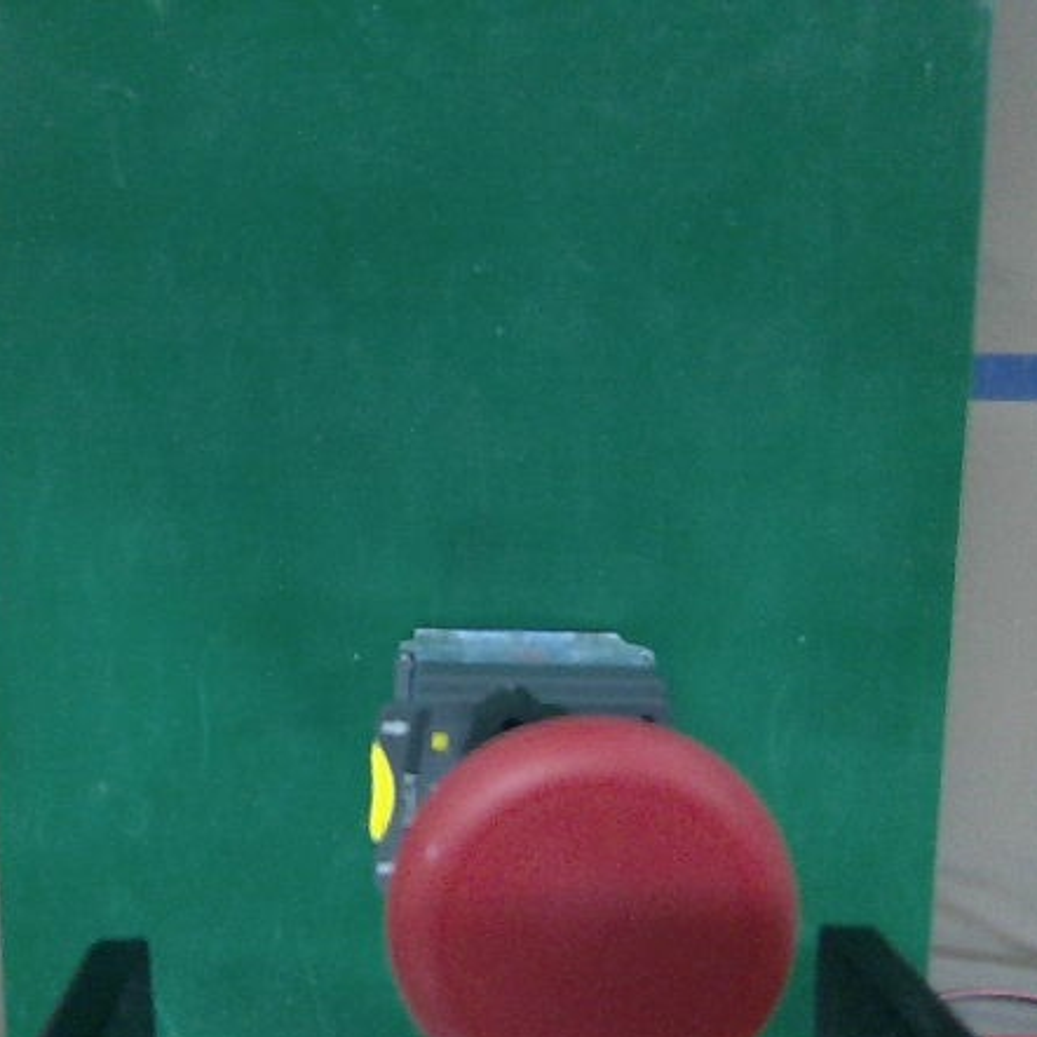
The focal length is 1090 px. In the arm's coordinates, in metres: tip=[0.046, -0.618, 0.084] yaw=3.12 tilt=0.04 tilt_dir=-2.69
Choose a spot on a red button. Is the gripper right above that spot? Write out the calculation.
Red button: at (592, 902)
Going straight down, the gripper lands at: (477, 955)
Offset right in the image ≈ 0.011 m
Offset up in the image ≈ 0.020 m
Image right, in the arm's axes = (cos(yaw), sin(yaw)) = (cos(3.12), sin(3.12)) = (-1.000, 0.022)
Image up, in the arm's axes = (-sin(yaw), cos(yaw)) = (-0.022, -1.000)
Move = offset right × image right + offset up × image up = 0.011 × (-1.000, 0.022) + 0.020 × (-0.022, -1.000) = (-0.011, -0.020) m
New position = tip + move = (0.046, -0.618) + (-0.011, -0.020) = (0.035, -0.638) m
Distance to move = √((-0.011)² + (-0.020)²) = 0.023 m
Lined up (within 0.02 m)? 0.023 ≥ 0.02, so no
